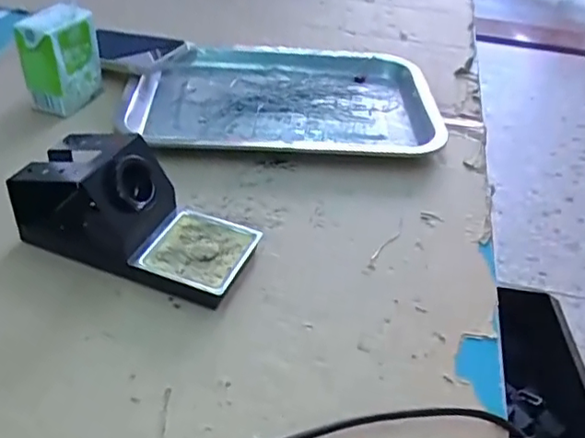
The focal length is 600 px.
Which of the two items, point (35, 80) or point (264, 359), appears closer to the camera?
point (264, 359)

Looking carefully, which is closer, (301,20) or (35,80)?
(35,80)

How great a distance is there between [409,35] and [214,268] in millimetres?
472

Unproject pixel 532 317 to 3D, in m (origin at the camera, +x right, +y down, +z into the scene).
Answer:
(0.496, 0.204, 1.236)

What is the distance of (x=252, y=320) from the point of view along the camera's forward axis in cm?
40.0

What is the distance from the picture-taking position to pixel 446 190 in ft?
1.686

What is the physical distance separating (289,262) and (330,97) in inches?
9.53

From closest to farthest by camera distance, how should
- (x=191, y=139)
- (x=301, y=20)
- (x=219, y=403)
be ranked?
(x=219, y=403) < (x=191, y=139) < (x=301, y=20)

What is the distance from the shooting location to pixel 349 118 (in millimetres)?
597

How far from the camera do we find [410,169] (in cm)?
53.5

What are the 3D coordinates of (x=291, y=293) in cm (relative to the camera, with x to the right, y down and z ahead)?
(-0.1, 5.2, 42.2)

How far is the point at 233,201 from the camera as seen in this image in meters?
0.497

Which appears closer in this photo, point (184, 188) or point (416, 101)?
point (184, 188)

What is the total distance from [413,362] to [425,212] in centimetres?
15.4

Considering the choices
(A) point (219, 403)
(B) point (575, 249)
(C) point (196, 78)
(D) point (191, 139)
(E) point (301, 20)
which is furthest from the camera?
(B) point (575, 249)

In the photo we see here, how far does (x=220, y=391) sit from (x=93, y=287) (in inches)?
4.76

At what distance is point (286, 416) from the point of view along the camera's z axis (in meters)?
0.344

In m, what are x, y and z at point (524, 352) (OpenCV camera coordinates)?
(0.488, 0.282, 1.260)

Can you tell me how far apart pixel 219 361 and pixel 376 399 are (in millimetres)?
97

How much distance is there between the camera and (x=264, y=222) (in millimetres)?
477

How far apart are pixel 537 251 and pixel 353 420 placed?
1416mm

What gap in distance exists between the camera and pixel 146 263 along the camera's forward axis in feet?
1.344

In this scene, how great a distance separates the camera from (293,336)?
39.1 centimetres
